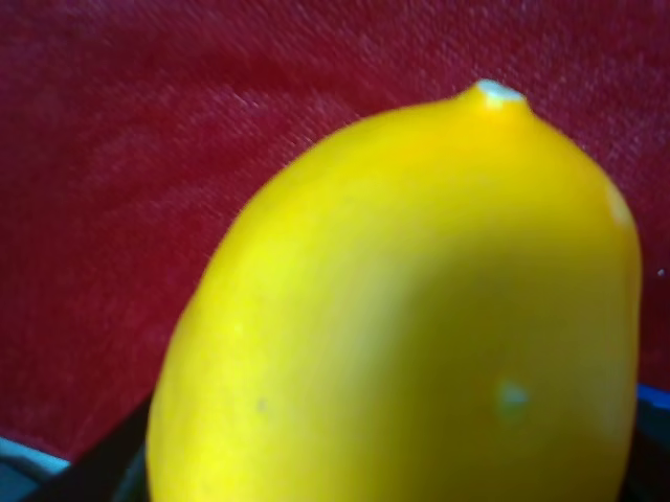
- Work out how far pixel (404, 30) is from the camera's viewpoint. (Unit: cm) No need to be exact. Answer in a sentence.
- Relative to the camera, pixel (404, 30) sits at a depth of 19 cm.
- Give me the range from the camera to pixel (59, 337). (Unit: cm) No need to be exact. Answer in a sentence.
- The camera sees pixel (59, 337) at a depth of 23 cm.
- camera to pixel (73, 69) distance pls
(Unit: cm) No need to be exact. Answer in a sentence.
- The photo places pixel (73, 69) at a depth of 20 cm.
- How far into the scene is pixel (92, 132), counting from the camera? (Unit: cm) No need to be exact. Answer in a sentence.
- Seen from the camera, pixel (92, 132) lies at a depth of 20 cm.
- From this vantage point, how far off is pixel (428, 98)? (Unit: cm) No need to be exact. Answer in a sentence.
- Pixel (428, 98) lies at roughly 20 cm from the camera.
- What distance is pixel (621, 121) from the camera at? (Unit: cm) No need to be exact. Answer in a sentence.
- From where the picture was taken, pixel (621, 121) is about 20 cm away.
